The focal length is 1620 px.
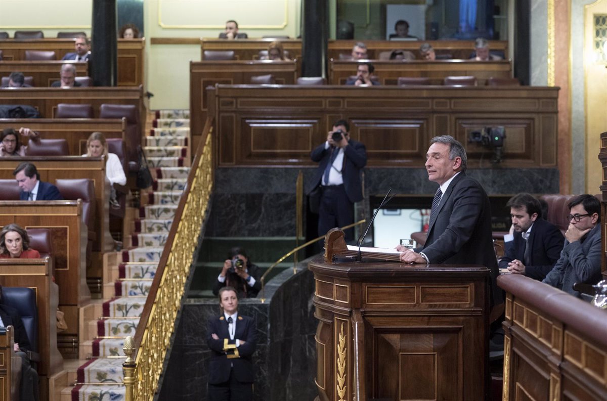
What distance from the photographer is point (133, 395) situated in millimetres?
9273

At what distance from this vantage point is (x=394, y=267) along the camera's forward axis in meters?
5.89

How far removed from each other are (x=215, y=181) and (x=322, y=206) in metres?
2.41

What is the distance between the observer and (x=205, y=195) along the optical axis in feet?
49.5

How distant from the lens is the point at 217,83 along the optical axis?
17.7m

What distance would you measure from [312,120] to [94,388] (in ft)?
20.9

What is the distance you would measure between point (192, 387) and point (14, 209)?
1.84 m

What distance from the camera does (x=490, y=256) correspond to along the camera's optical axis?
6.49 meters

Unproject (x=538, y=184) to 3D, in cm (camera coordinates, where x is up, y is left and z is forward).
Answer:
(16, -237, 1634)

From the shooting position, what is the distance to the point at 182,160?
17.5 metres

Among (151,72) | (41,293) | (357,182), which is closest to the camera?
(41,293)

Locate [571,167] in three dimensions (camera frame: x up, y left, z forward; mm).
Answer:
(372, -2983, 18062)

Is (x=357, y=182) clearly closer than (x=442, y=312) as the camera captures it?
No

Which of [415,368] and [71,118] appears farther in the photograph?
[71,118]

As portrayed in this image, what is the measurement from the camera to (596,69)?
18.7 meters

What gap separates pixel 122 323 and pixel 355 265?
6169 mm

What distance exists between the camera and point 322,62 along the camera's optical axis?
61.1 ft

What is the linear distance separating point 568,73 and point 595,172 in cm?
131

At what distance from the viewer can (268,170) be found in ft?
53.7

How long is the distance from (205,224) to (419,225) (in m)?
5.85

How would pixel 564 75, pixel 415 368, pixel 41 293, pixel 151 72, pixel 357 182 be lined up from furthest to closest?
1. pixel 151 72
2. pixel 564 75
3. pixel 357 182
4. pixel 41 293
5. pixel 415 368

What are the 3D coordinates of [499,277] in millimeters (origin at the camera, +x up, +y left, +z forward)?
(-260, -662, 5480)

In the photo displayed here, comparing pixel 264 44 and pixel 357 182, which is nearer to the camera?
pixel 357 182
